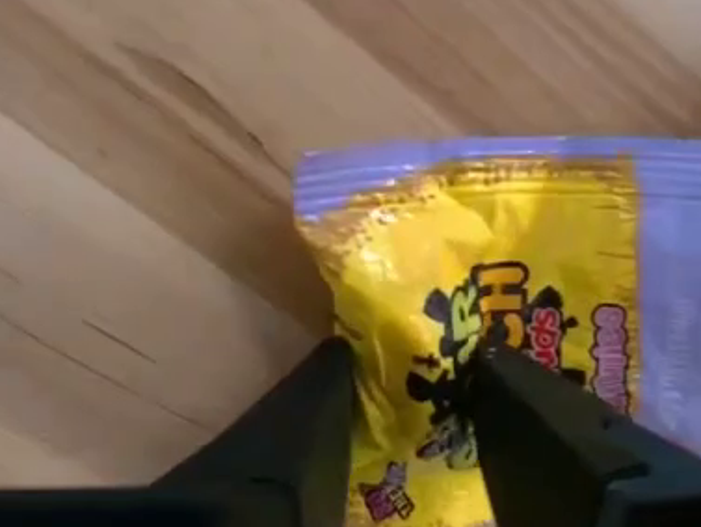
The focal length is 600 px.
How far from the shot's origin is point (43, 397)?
0.10 meters

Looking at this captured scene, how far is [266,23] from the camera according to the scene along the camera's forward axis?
0.10m

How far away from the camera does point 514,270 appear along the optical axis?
3.88 inches

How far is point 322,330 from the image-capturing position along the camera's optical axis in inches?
4.20

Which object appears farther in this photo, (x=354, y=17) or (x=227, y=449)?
(x=354, y=17)

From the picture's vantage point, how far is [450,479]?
0.10m

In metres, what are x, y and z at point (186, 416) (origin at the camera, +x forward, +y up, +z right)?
(0.106, -0.027, -0.028)

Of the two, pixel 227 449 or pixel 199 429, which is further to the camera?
pixel 199 429

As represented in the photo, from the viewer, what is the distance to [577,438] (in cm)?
6.8

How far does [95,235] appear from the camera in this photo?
0.322 feet

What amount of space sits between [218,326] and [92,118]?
0.04 meters

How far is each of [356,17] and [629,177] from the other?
5.1 cm

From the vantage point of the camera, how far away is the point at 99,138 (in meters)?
0.10

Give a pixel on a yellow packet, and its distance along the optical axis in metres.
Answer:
(536,324), 0.101 metres

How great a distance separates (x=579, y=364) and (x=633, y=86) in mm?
50

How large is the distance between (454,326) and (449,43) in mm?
47

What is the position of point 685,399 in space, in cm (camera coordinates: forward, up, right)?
(10.4, -2.4, 5.9)
